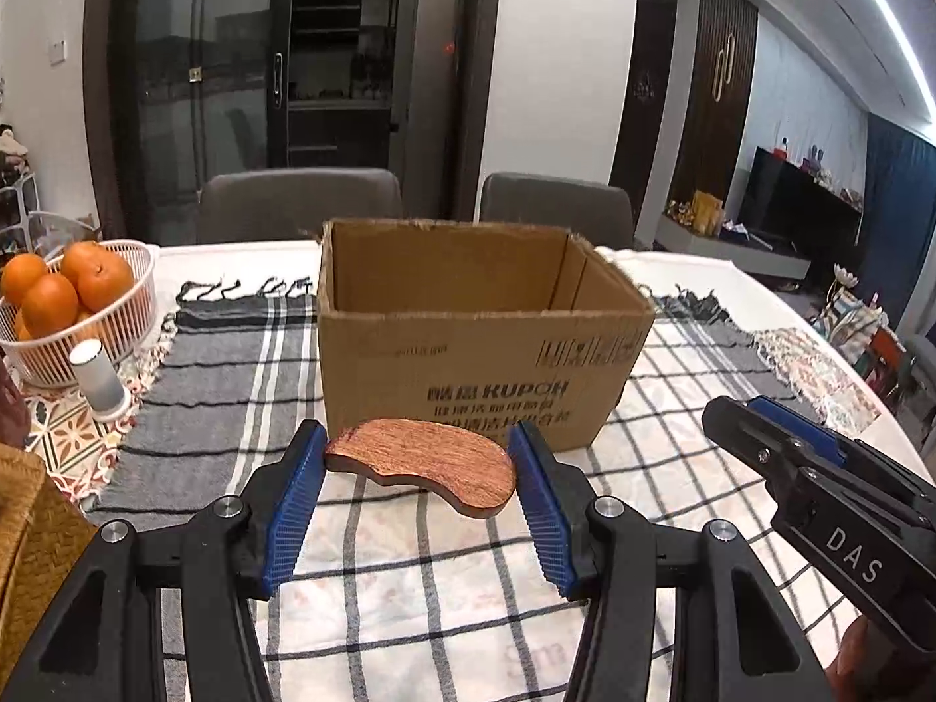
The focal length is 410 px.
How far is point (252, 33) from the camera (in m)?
1.117
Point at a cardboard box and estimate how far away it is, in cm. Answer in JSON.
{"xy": [479, 328], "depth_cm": 23.7}
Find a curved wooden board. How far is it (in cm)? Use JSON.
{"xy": [468, 469], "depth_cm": 10.7}
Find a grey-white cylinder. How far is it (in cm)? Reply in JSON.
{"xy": [98, 382], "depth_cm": 29.2}
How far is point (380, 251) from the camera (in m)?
0.356
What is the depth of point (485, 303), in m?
0.404
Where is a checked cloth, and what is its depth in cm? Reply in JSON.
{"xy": [416, 619], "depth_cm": 21.3}
